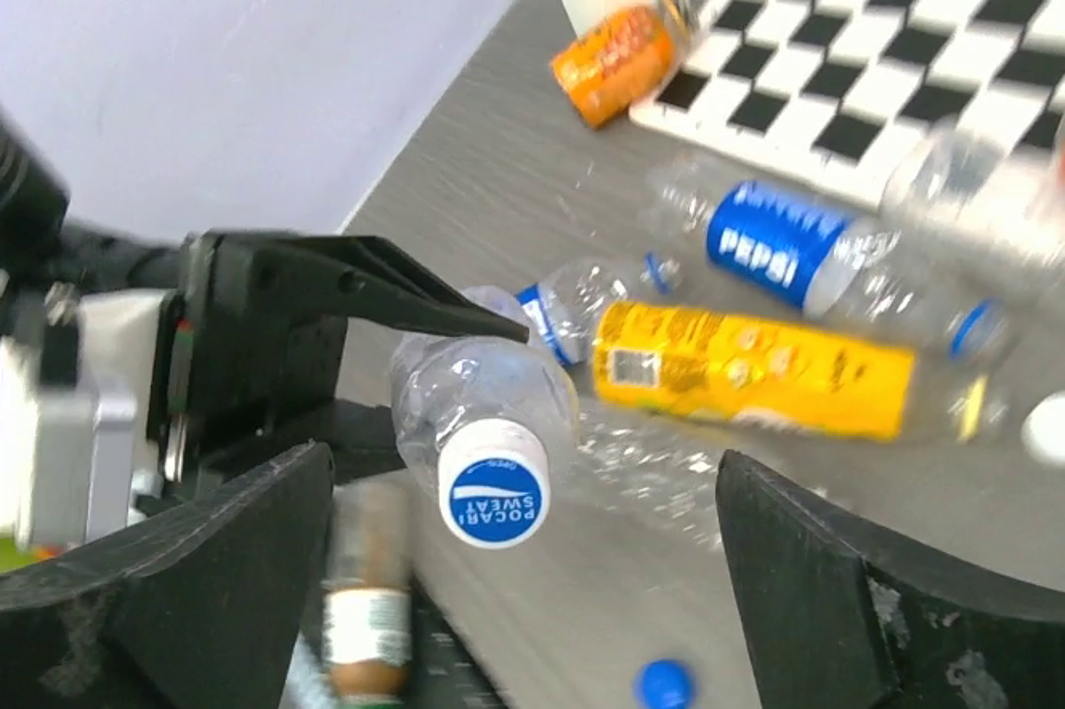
The cap at x=493, y=457, the yellow bottle: which is bigger in real life?
a: the yellow bottle
b: the cap
a
relative to the yellow bottle, is the cap at x=493, y=457 left or right in the picture?
a: left
b: right
a
In camera depth, does carrying the yellow bottle to the cap at x=493, y=457 take it farther from the lens or closer to the lens?
a: farther
b: closer
b
